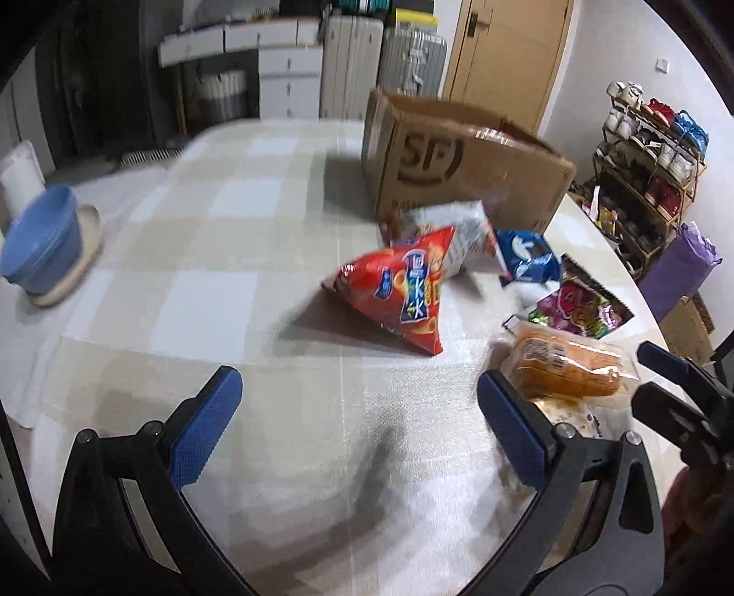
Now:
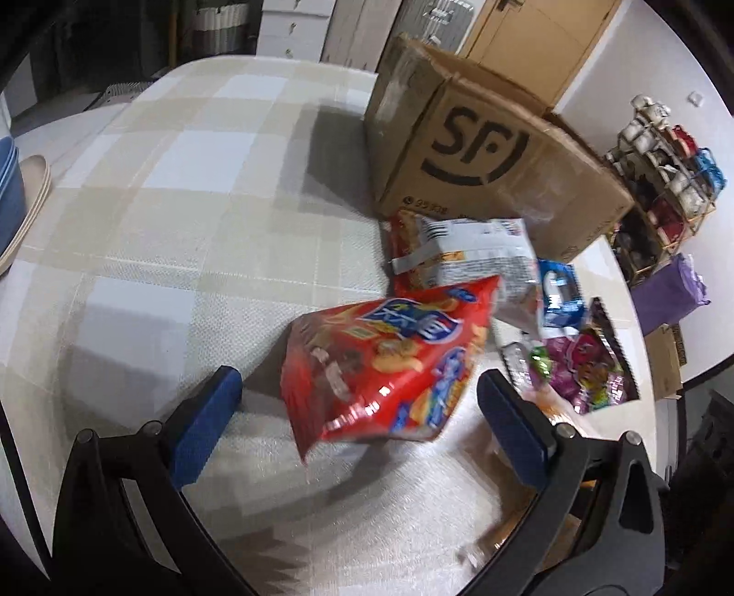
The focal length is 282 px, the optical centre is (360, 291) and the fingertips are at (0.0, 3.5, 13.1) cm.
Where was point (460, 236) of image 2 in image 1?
[429, 215]
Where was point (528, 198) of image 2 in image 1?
[482, 185]
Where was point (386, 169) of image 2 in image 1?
[376, 187]
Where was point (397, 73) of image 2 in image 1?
[375, 120]
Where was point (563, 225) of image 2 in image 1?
[520, 201]
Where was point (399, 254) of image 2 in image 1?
[393, 238]
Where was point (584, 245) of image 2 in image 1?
[549, 217]
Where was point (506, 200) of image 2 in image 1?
[466, 190]
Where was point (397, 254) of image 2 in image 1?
[392, 238]
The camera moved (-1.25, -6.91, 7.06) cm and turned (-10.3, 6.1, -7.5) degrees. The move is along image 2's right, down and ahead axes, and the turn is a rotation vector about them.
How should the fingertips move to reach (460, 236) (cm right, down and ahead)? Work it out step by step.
Match in image 1: (429, 215)
Lens distortion: small
Corrected for the turn = (429, 215) rotated by (10.3, -6.1, 7.5) degrees = (414, 168)
Parallax in y = 168 − 236 = -68 px
Pixels from centre = 168 − 291 = -123 px
Depth = (focal length × move down − pixels from centre × move ahead) ÷ parallax = (282 × (-6.91) − (-123) × 7.06) ÷ (-68) = (-1948.62 − (-868.38)) ÷ (-68) = -1080.24 ÷ (-68) = 15.9 cm
Right of the camera ≈ 6.0 cm
Down from the camera ≈ -3.3 cm
Offset = (right, down, depth) − fingertips = (6.0, -3.3, 15.9) − (0.0, 3.5, 13.1) = (6.0, -6.8, 2.8) cm
Would the fingertips close on that exact spot? no
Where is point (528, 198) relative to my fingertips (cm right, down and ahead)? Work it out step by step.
Match in image 1: (482, 185)
Lens distortion: too large to triangulate
Depth ≈ 18.3 cm
Right of the camera ≈ 13.1 cm
Down from the camera ≈ -7.3 cm
Offset = (right, down, depth) − fingertips = (13.1, -7.3, 18.3) − (0.0, 3.5, 13.1) = (13.1, -10.8, 5.2) cm
Would the fingertips close on that exact spot? no
